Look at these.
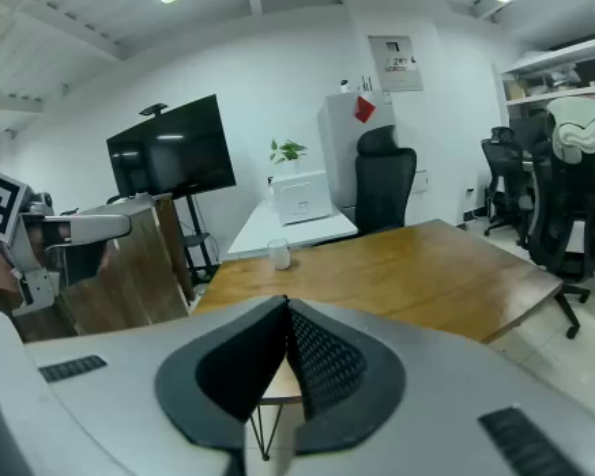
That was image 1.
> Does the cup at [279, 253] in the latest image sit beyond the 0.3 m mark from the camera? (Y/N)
Y
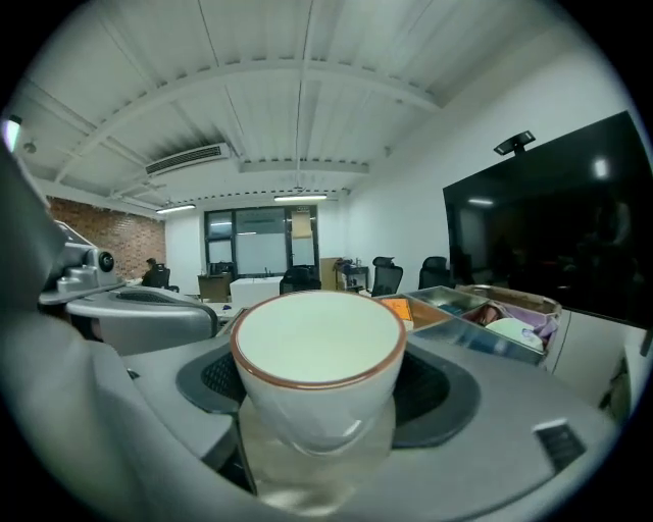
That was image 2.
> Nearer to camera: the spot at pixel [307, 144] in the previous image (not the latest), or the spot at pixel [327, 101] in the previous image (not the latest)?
The spot at pixel [327, 101] in the previous image (not the latest)
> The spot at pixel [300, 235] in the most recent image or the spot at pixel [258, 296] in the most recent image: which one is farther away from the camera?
The spot at pixel [300, 235] in the most recent image
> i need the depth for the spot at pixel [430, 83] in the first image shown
1.49 m
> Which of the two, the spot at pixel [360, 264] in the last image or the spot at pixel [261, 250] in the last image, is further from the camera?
The spot at pixel [261, 250] in the last image
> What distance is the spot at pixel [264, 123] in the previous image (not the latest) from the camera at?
1.75 m
